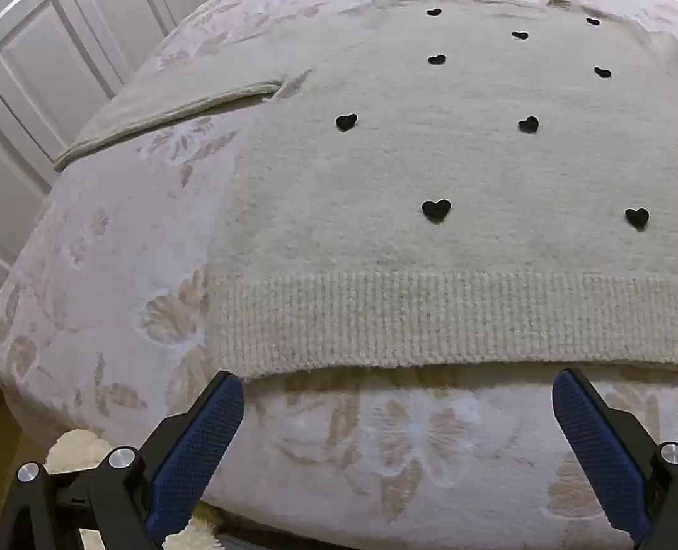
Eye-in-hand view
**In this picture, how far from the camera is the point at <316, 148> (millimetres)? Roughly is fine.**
329 mm.

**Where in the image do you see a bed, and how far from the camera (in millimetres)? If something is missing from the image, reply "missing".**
<103, 297>, 305 mm

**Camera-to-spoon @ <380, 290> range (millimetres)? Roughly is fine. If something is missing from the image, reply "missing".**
missing

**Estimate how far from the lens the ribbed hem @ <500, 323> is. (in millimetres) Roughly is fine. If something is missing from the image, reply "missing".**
220 mm.

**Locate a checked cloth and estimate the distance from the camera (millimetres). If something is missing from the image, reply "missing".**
missing

